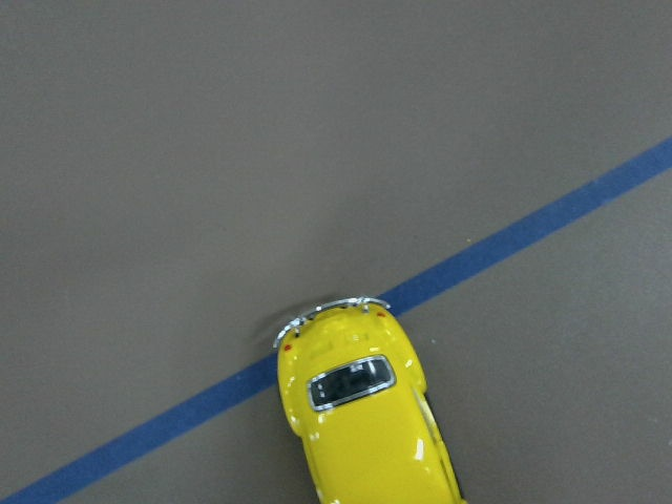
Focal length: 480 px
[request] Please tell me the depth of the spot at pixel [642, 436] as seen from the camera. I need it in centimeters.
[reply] 17.2
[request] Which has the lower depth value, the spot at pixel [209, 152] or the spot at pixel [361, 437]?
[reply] spot at pixel [361, 437]
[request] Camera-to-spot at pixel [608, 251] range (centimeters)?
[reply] 17.7
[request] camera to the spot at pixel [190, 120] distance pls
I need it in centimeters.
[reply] 18.0
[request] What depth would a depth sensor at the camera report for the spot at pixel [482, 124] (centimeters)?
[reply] 18.0
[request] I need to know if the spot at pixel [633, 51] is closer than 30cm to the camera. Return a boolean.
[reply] true
